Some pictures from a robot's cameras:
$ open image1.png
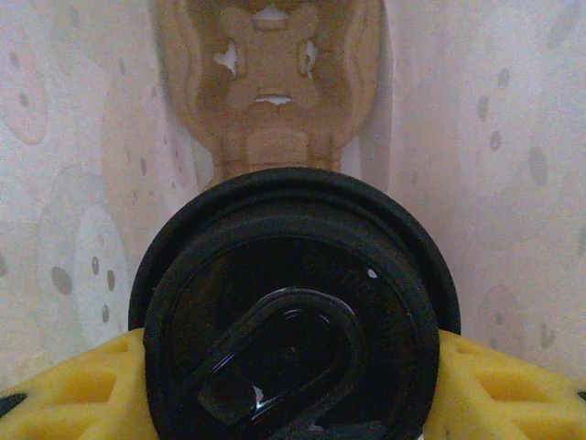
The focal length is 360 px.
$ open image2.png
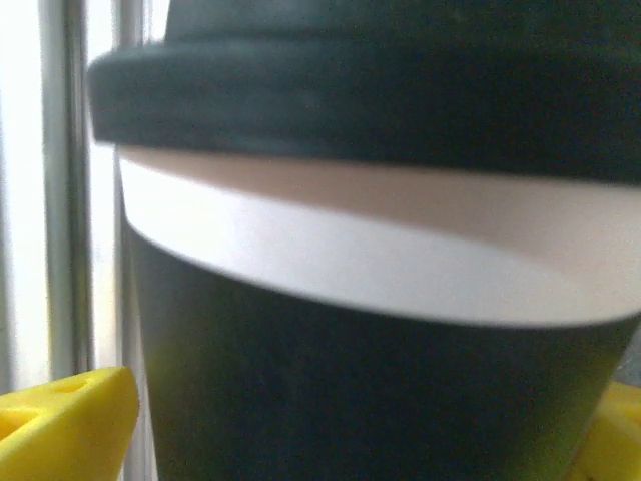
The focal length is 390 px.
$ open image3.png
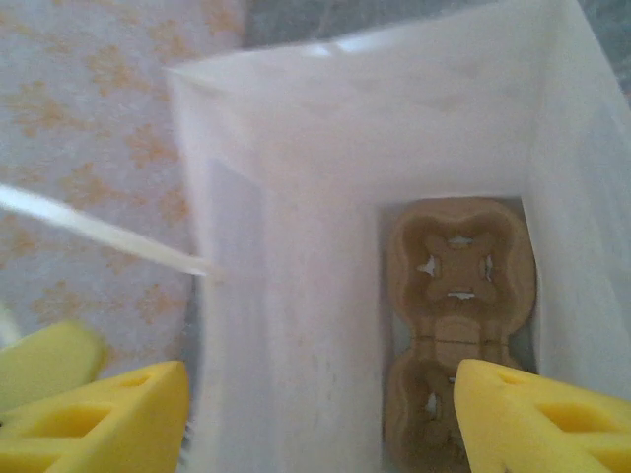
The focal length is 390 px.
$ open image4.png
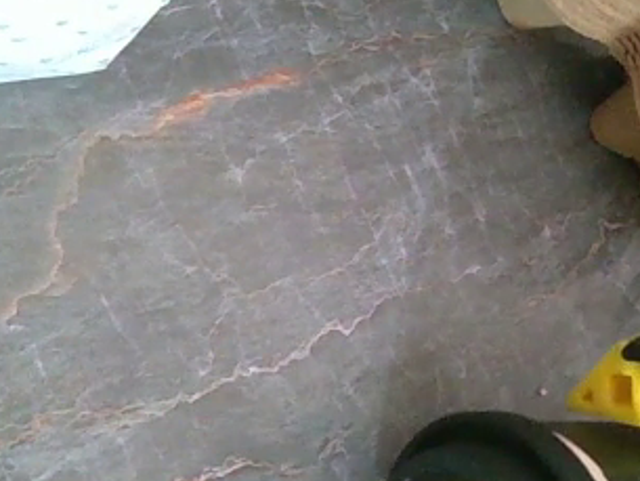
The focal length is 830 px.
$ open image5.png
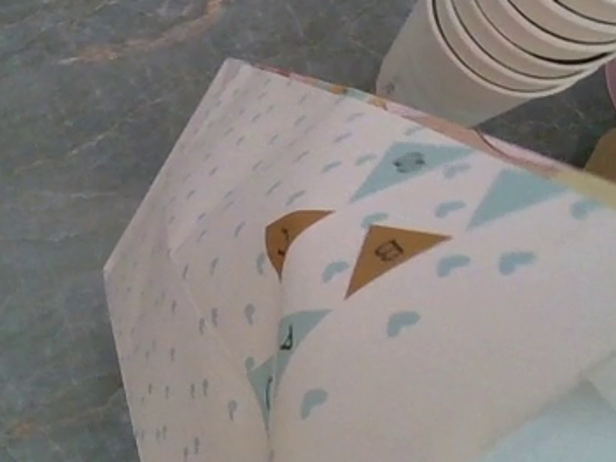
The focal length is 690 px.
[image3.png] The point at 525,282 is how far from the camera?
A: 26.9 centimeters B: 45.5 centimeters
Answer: A
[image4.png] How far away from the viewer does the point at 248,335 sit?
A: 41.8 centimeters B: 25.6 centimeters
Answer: B
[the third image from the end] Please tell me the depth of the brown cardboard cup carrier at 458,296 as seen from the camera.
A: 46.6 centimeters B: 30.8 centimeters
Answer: B
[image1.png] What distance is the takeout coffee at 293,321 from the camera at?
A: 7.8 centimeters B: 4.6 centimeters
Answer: A
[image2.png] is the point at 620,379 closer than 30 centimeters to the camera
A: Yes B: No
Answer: A
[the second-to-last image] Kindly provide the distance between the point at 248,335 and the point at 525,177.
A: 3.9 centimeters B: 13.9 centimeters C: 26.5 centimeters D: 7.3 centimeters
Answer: B
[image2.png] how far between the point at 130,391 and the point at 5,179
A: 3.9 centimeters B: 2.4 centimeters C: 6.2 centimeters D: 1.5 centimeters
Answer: C
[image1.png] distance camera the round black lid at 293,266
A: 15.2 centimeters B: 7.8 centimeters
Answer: B
